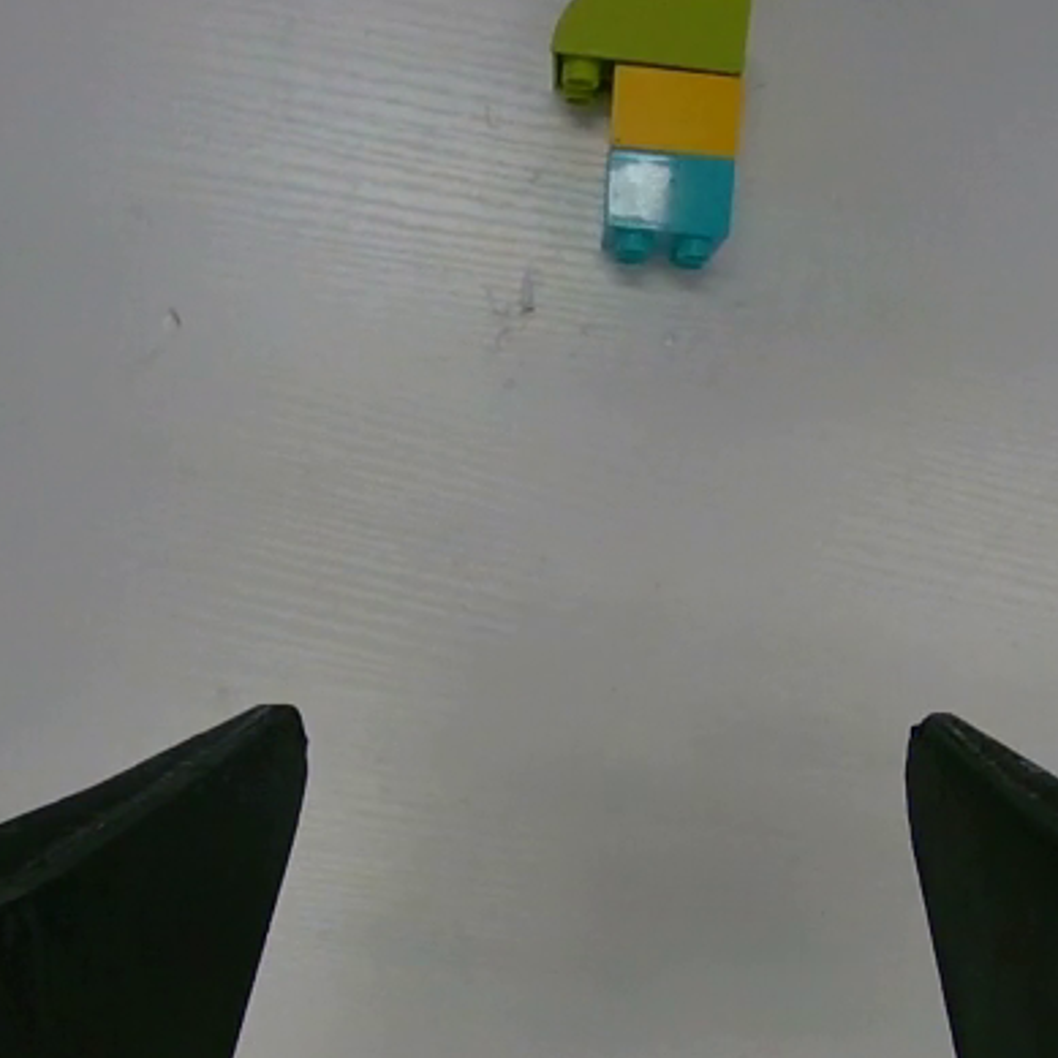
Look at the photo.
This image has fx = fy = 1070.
Query: 62 mm wide hole, the cyan lego pass or not
Result: Yes
Query: What's the depth of the cyan lego in this frame (mm)?
Result: 261 mm
Query: Estimate the camera's range to the yellow-orange brick. Report lengths in mm.
Result: 258 mm
